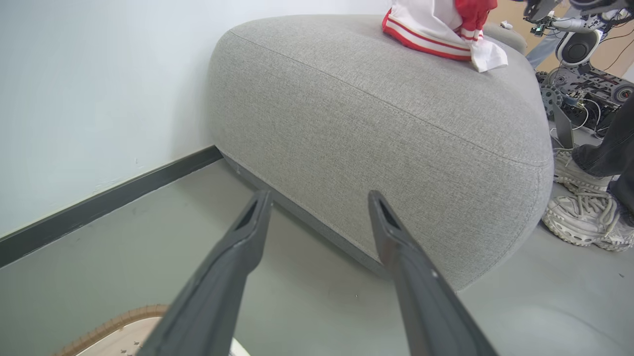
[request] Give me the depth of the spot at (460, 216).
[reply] 274 millimetres
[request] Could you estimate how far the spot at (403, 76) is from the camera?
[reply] 306 millimetres
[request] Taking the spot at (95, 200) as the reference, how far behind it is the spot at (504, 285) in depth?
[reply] 99 millimetres
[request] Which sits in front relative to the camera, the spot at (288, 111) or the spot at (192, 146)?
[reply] the spot at (288, 111)
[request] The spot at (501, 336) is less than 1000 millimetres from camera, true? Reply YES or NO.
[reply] YES
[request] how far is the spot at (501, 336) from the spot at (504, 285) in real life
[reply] 123 millimetres
